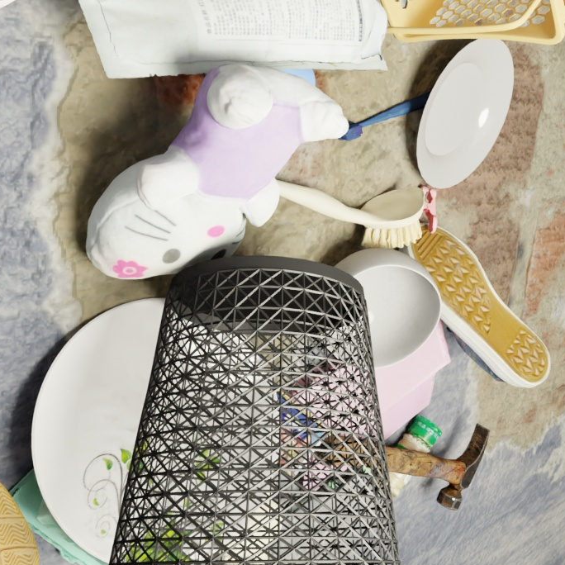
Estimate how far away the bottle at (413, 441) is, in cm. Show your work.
Edges: (438, 426), (391, 496)
True size parallel to the image plane ≈ 10.9 cm
Apparent size = √((438 - 391)² + (496 - 426)²) = 84 px
Focal length ≈ 760 px
Distance from the camera = focal length · true size / apparent size = 760 · 10.9 / 84 = 98.6 cm
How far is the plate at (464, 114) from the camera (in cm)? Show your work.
Edges: (500, 40), (427, 185)
True size parallel to the image plane ≈ 18.1 cm
Apparent size = √((500 - 427)² + (185 - 40)²) = 162 px
Distance from the camera = focal length · true size / apparent size = 760 · 18.1 / 162 = 84.9 cm
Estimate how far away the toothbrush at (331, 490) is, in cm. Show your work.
Edges: (288, 475), (373, 481)
True size parallel to the image plane ≈ 10.1 cm
Apparent size = √((373 - 288)² + (481 - 475)²) = 85 px
Distance from the camera = focal length · true size / apparent size = 760 · 10.1 / 85 = 90.3 cm
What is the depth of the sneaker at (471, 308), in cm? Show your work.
Edges: (422, 229), (542, 382)
True size parallel to the image plane ≈ 22.9 cm
Apparent size = √((542 - 422)² + (382 - 229)²) = 194 px
Distance from the camera = focal length · true size / apparent size = 760 · 22.9 / 194 = 89.7 cm
